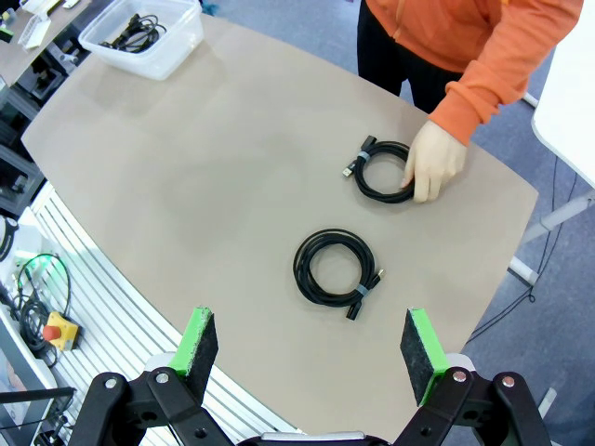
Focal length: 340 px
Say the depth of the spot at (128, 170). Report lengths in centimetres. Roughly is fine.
64
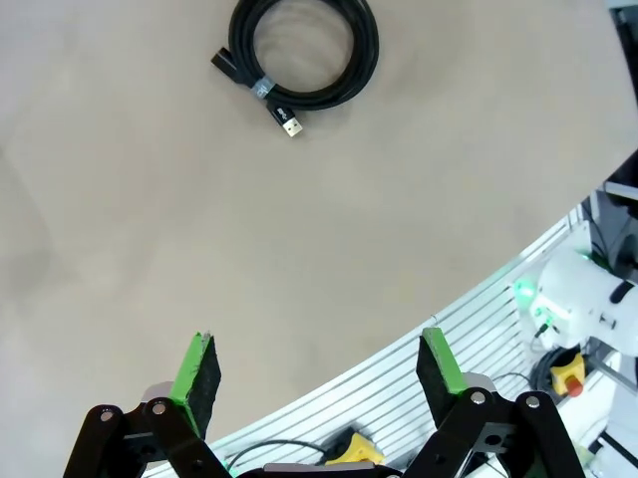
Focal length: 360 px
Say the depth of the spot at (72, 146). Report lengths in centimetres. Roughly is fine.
25
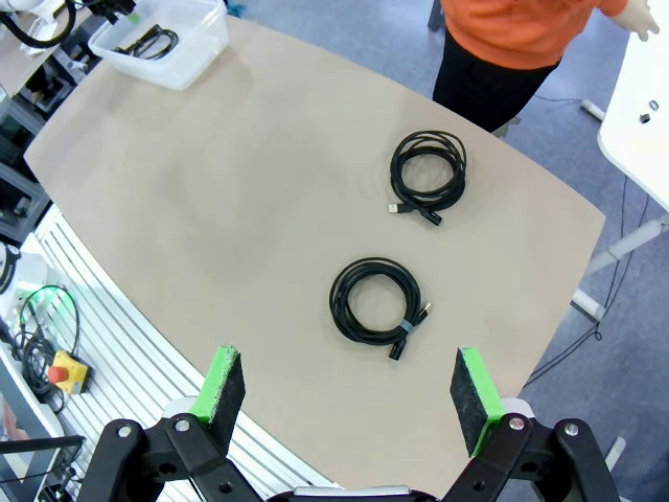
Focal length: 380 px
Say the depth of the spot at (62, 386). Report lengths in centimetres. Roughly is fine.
63
